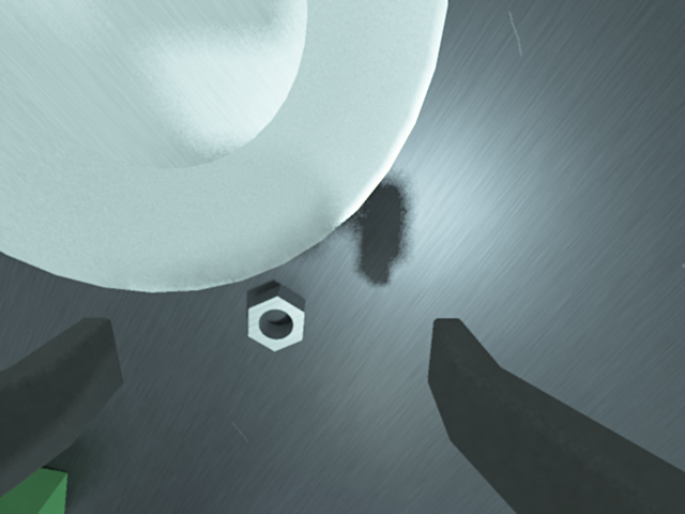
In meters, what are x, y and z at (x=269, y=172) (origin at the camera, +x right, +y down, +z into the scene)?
(-0.023, -0.026, 0.118)

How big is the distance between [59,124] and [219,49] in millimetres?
55

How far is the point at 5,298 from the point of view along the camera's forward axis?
0.140 meters

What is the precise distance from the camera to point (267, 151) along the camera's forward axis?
0.388 ft

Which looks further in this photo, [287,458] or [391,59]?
[287,458]

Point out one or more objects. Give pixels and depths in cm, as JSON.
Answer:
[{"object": "nut", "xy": [271, 330], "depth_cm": 14.3}]

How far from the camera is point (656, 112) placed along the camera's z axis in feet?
0.410

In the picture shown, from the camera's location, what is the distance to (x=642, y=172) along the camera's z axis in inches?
5.18

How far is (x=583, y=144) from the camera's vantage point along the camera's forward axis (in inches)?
5.02

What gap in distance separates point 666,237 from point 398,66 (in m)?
0.120

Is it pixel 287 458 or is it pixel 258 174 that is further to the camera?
pixel 287 458

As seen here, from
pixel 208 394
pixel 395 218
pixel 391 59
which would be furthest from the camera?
pixel 208 394

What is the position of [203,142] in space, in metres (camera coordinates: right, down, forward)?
(-0.044, -0.036, 0.119)

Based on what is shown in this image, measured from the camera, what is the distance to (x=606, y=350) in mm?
157

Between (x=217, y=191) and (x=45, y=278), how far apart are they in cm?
7.6

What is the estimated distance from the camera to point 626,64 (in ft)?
0.392

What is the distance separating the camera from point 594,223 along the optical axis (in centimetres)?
13.7

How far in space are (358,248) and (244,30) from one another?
76 millimetres
